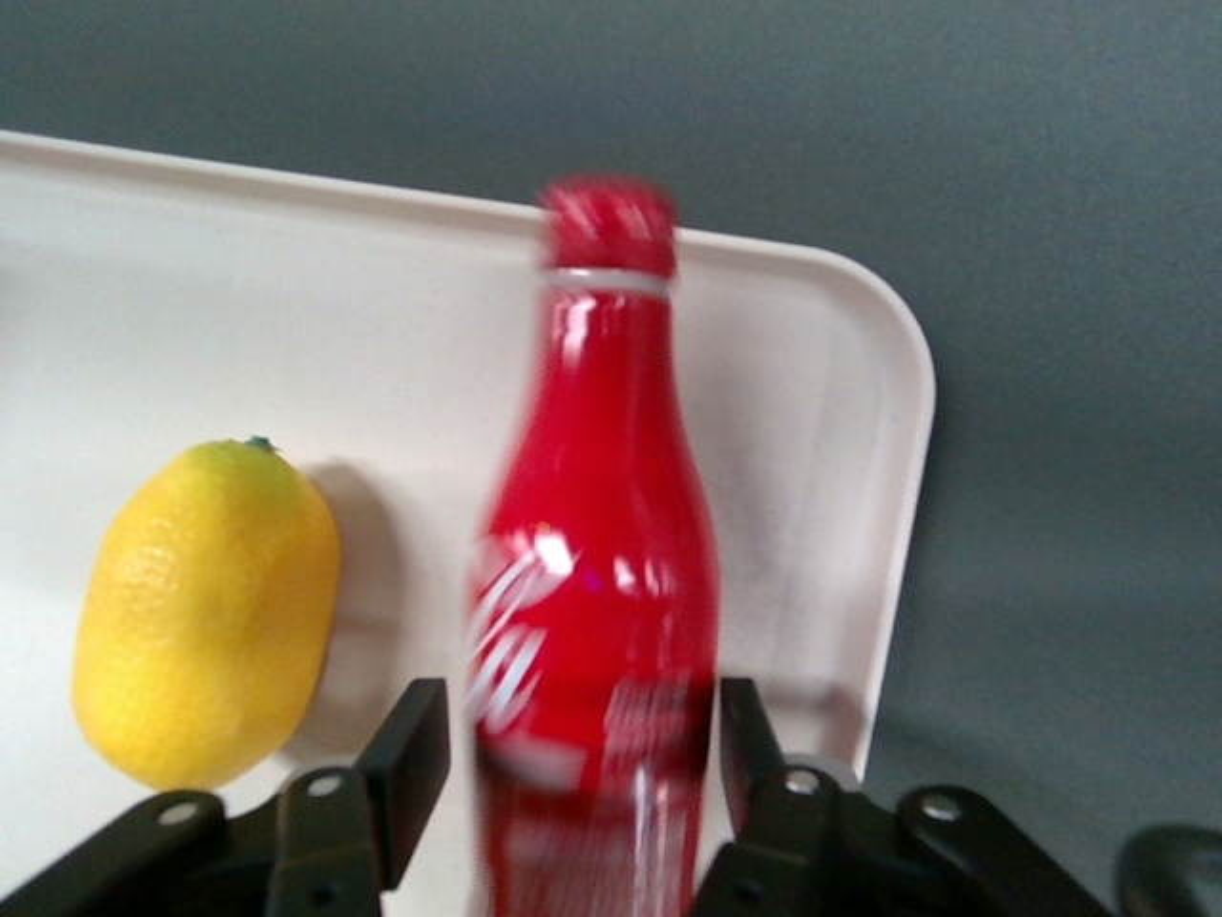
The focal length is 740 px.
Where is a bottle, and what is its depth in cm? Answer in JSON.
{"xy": [592, 621], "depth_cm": 12.5}
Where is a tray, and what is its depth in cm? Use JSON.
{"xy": [188, 300], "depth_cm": 21.6}
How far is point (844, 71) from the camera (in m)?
0.20
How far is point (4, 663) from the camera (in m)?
0.22
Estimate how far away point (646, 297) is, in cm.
13.5
